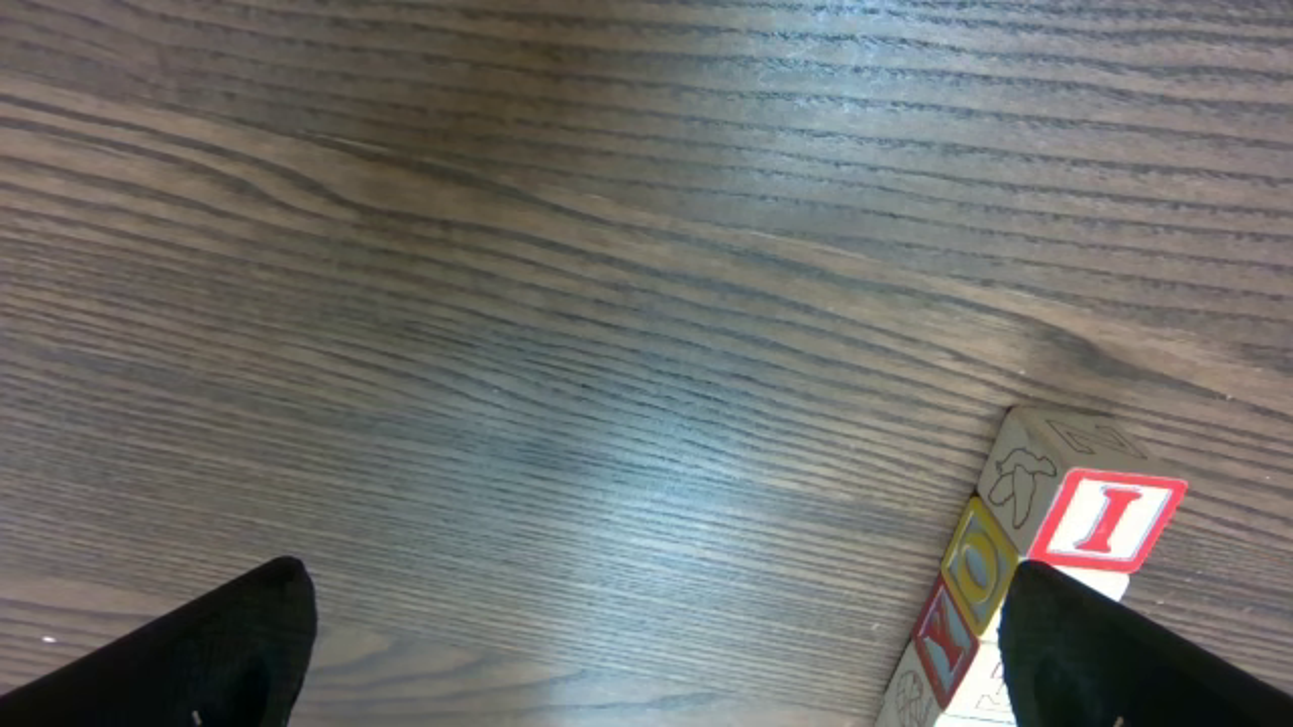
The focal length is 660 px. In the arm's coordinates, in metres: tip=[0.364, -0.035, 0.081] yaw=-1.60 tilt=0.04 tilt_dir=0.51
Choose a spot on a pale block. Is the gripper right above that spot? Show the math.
Pale block: pixel (1079, 493)
Where the gripper would land: (652, 354)
Error right in the picture ≈ 0.104 m
Error up in the picture ≈ -0.022 m
Picture right, in the arm's axes = (cos(yaw), sin(yaw)) = (cos(-1.60), sin(-1.60)) = (-0.029, -1.000)
Picture up, in the arm's axes = (-sin(yaw), cos(yaw)) = (1.000, -0.029)
Move = error right × picture right + error up × picture up = 0.104 × (-0.029, -1.000) + (-0.022) × (1.000, -0.029) = (-0.025, -0.103) m
Target = tip + move = (0.364, -0.035) + (-0.025, -0.103) = (0.339, -0.138) m
Distance to move = √((-0.025)² + (-0.103)²) = 0.106 m
Lined up (within 0.02 m)? 0.106 ≥ 0.02, so no
